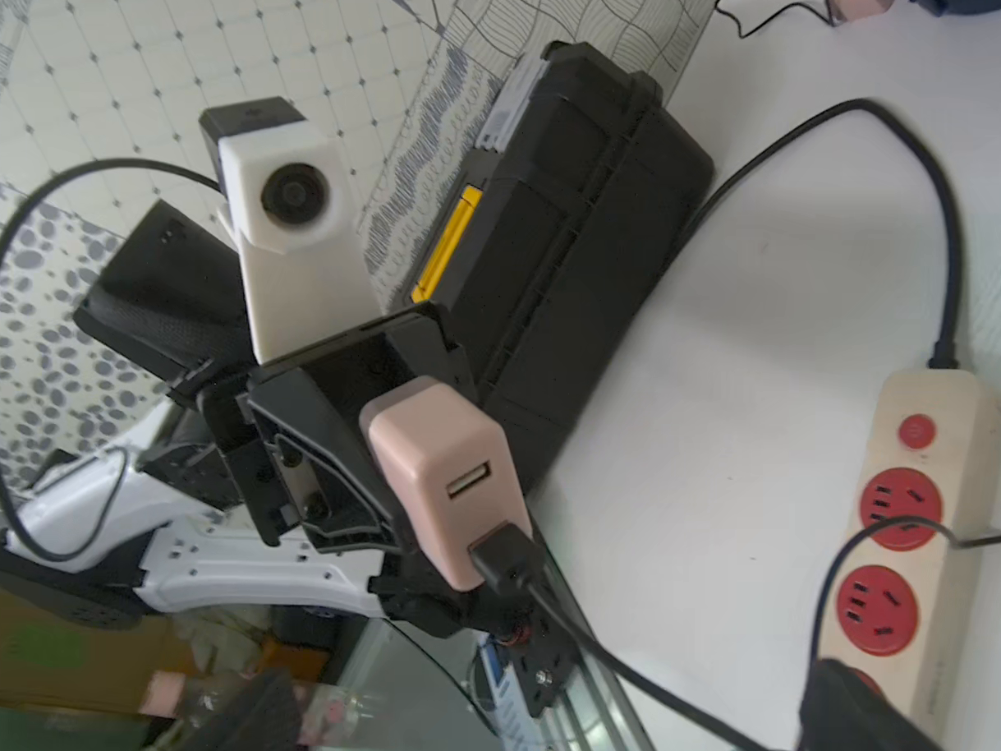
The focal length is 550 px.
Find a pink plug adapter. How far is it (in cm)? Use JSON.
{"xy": [433, 460], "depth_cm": 13.5}
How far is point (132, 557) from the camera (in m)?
0.449
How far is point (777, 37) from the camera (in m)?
0.538
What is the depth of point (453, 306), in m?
0.489
